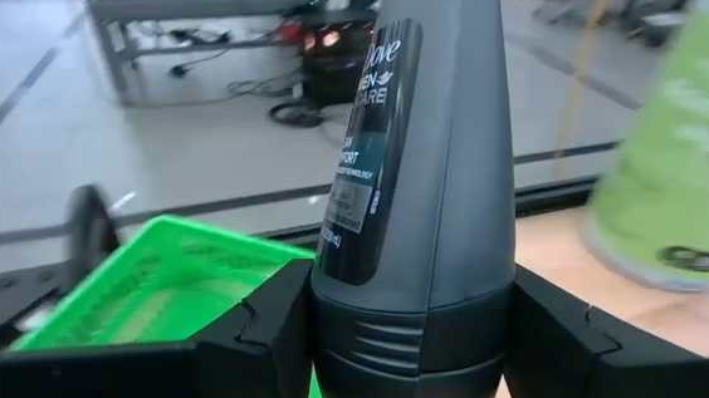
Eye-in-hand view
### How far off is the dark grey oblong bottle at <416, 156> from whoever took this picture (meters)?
approx. 0.075m

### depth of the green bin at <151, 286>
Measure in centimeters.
approx. 26.3cm

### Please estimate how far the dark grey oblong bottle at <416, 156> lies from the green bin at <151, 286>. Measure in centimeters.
approx. 24.4cm

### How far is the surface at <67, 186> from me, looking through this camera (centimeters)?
approx. 171.4cm

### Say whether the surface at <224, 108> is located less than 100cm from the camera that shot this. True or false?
false

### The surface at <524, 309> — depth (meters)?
approx. 0.079m

